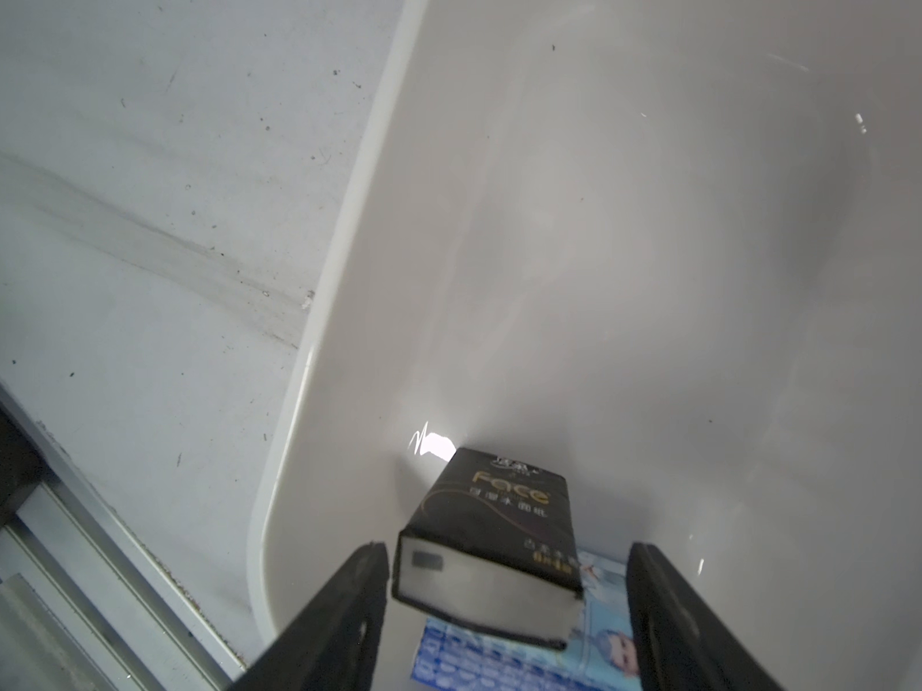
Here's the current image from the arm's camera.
Prompt: How much should the hand move in the plane at right angles to the fingers to point right at the light blue packet at pixel (508, 658)?
[a] 0.0 cm to the left, 3.5 cm down
[b] 0.0 cm to the left, 3.5 cm up
Response: a

Prompt: How far left or right of the fingertips is the black packet at pixel (495, 520)?
Response: 0.4 cm to the left

Prompt: Compute the distance along the gripper's forward axis from the finger tips to the black packet at pixel (495, 520).
Response: 1.4 cm

